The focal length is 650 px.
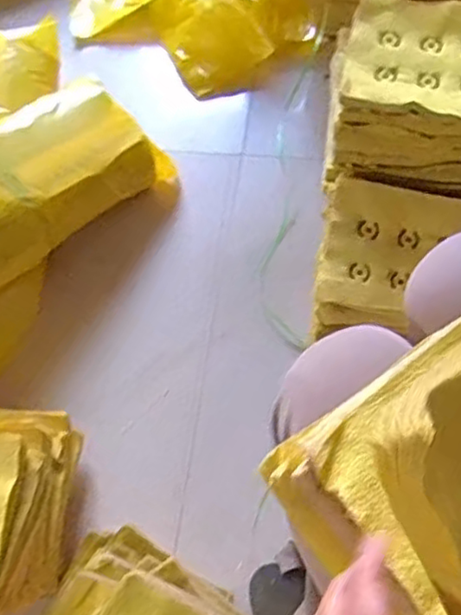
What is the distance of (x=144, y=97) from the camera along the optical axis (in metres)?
1.168

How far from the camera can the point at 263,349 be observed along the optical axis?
90.6 centimetres

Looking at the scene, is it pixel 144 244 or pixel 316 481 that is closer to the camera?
pixel 316 481

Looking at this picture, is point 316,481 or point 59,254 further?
point 59,254

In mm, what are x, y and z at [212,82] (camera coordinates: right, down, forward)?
(-23, -385, 1150)

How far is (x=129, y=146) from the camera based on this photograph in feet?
3.241

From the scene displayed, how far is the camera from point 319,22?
1095 mm

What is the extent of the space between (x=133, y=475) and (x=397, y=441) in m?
0.670

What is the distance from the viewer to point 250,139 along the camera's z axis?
3.579 feet

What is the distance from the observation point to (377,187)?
0.755 m

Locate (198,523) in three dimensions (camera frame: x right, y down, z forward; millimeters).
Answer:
(-36, 280, 851)

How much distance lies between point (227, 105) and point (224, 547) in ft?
2.330

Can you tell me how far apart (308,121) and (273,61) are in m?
0.123

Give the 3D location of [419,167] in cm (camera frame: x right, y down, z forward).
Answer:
(23.3, -17.0, 76.8)

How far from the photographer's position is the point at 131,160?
0.987 m

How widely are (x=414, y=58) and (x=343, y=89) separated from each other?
103 millimetres

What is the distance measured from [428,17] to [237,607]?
74.3 centimetres

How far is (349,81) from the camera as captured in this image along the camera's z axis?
734mm

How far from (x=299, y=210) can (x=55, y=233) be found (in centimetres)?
35.2

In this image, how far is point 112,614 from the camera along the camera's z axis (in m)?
0.552
